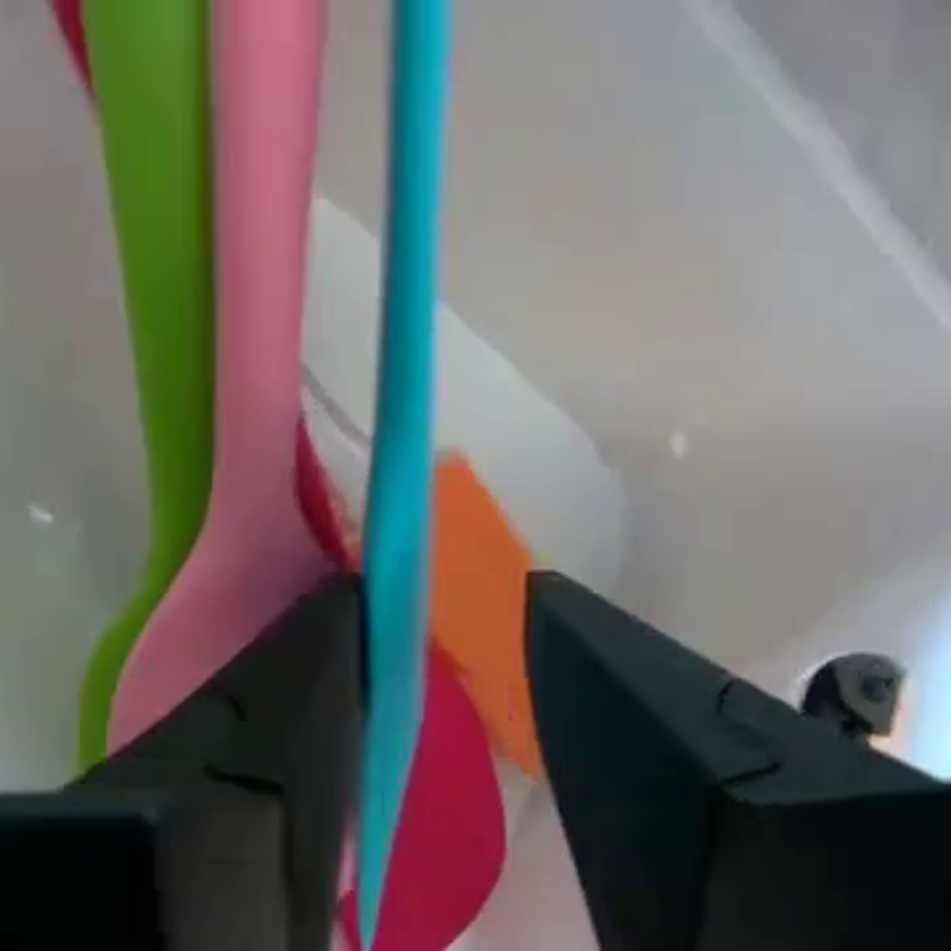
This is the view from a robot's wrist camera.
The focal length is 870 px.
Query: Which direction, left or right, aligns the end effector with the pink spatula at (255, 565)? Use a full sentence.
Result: With the gripper as reference, the pink spatula at (255, 565) sits to the left.
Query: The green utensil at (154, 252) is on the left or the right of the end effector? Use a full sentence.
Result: For alignment with the green utensil at (154, 252), the direction of travel is left.
